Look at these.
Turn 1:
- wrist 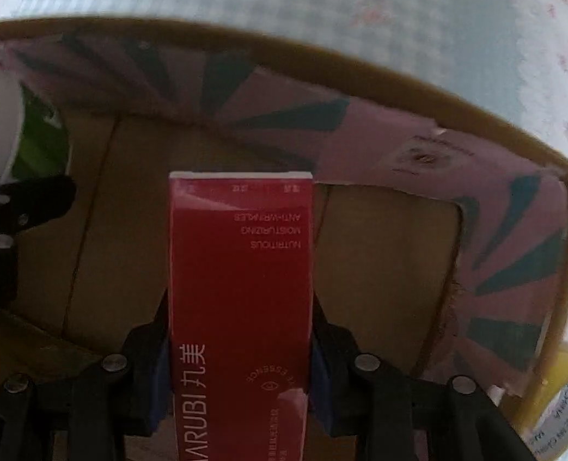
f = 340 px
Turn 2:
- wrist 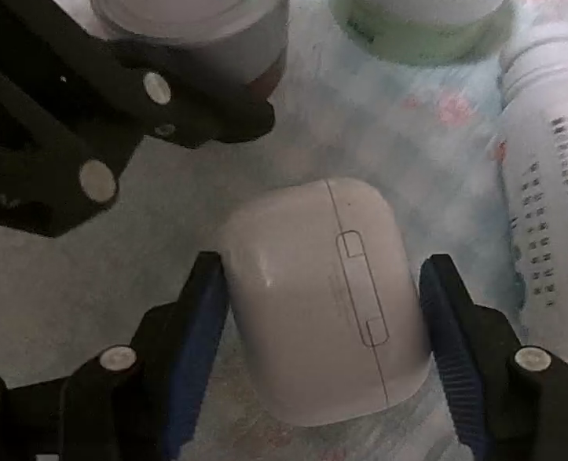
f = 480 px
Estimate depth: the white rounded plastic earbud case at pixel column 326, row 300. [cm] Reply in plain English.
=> 11.1 cm.
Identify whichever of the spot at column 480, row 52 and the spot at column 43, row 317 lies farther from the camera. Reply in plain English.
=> I think the spot at column 480, row 52.
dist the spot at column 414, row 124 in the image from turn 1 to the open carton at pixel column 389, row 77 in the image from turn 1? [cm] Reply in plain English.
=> Somewhere around 2.0 cm.
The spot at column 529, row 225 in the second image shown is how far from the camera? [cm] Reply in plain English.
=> Looks like 13.0 cm.
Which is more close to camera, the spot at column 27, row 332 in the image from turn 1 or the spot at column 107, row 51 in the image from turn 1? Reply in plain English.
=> Going with the spot at column 107, row 51 in the image from turn 1.
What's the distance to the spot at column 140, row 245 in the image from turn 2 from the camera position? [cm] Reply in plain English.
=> 15.3 cm, roughly.
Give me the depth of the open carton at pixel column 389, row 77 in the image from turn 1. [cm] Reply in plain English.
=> Approximately 8.3 cm.
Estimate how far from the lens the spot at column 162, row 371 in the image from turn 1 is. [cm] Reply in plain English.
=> 8.1 cm from the camera.
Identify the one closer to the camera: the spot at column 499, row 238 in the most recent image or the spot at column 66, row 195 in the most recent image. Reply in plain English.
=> The spot at column 66, row 195 in the most recent image, I think.
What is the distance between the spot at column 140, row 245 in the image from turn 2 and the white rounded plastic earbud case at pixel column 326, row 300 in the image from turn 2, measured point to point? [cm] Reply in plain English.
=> Roughly 7.1 cm.
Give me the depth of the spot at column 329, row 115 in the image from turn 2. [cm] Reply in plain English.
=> Depth: 16.5 cm.
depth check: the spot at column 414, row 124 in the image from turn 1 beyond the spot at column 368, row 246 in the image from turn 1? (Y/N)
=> N.
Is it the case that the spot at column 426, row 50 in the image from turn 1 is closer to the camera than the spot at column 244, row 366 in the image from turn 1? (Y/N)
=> N.
